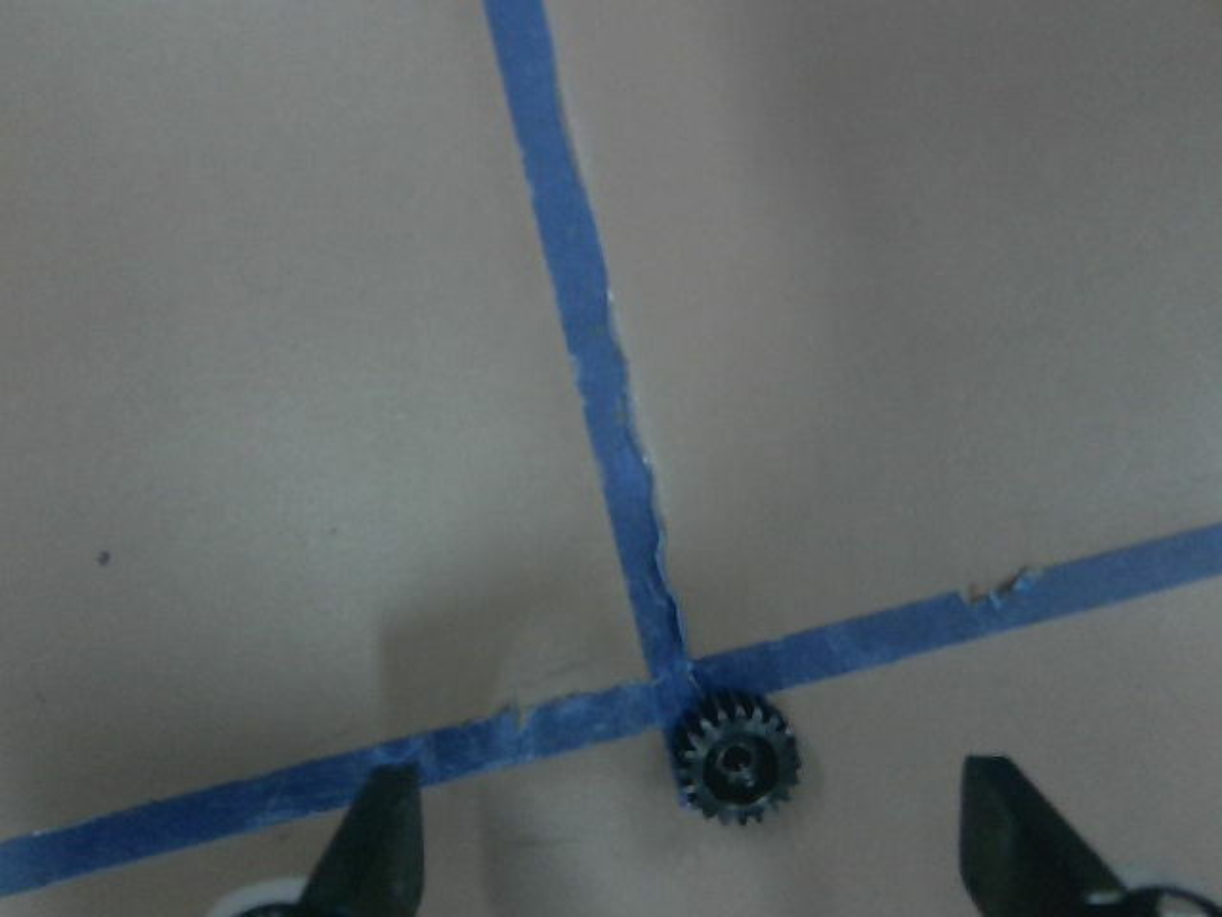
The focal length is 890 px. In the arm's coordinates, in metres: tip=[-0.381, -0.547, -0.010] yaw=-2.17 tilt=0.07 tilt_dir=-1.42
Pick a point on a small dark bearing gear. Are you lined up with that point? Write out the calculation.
Small dark bearing gear: pixel (736, 749)
Spot straight below the gripper: (684, 779)
Offset right in the image ≈ 0.009 m
Offset up in the image ≈ 0.005 m
Image right, in the arm's axes = (cos(yaw), sin(yaw)) = (cos(-2.17), sin(-2.17)) = (-0.564, -0.826)
Image up, in the arm's axes = (-sin(yaw), cos(yaw)) = (0.826, -0.564)
Move = offset right × image right + offset up × image up = 0.009 × (-0.564, -0.826) + 0.005 × (0.826, -0.564) = (-0.001, -0.010) m
Goal = tip + move = (-0.381, -0.547) + (-0.001, -0.010) = (-0.382, -0.557) m
Distance to move = √((-0.001)² + (-0.010)²) = 0.010 m
Lined up (within 0.02 m)? 0.010 < 0.02, so yes
